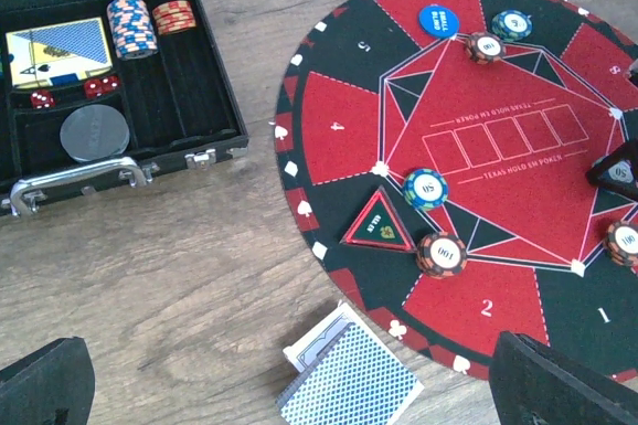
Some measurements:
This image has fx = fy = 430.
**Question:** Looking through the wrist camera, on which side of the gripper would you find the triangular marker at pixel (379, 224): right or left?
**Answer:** Right

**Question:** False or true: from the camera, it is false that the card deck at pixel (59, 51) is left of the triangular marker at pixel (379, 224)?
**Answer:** False

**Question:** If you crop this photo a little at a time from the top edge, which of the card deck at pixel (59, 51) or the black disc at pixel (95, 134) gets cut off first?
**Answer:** The card deck

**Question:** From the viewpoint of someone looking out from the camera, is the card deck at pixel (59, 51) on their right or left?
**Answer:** Left

